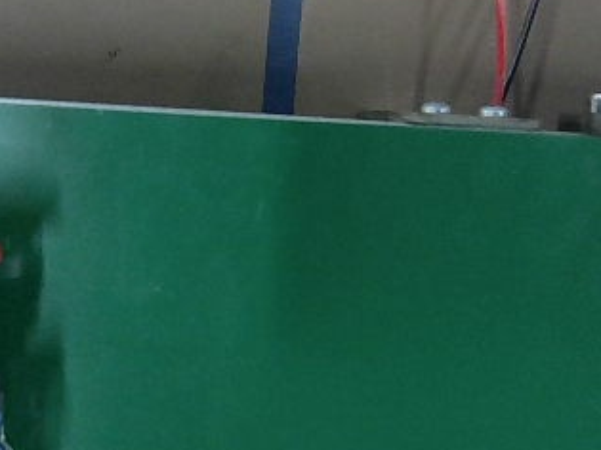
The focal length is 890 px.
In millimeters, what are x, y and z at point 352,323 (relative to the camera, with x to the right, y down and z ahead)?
(13, 25, 231)

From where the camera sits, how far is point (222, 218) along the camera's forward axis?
22.6 cm

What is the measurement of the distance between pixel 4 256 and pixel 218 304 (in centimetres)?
5.7

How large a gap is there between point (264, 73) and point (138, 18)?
0.147 feet

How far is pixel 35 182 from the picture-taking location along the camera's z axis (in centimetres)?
22.1

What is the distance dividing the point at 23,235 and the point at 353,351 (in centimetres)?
9.0

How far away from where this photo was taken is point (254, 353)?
0.231 metres

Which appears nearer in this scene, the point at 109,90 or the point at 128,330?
the point at 128,330

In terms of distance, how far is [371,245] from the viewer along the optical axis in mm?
229

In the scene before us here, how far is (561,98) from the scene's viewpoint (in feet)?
0.972

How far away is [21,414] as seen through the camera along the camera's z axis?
0.753 ft

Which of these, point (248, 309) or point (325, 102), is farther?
point (325, 102)

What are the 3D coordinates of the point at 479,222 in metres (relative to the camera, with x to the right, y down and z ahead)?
(0.044, -0.001, 0.230)

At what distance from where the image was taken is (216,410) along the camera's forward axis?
9.15 inches

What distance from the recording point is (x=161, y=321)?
0.750 ft

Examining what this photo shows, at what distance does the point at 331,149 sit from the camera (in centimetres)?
22.4

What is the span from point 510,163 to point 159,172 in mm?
87

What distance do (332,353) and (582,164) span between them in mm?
77

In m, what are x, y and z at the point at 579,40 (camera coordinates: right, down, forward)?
(0.087, -0.058, 0.294)

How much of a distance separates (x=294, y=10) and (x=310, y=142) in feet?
0.263

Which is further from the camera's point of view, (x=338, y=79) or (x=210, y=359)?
(x=338, y=79)
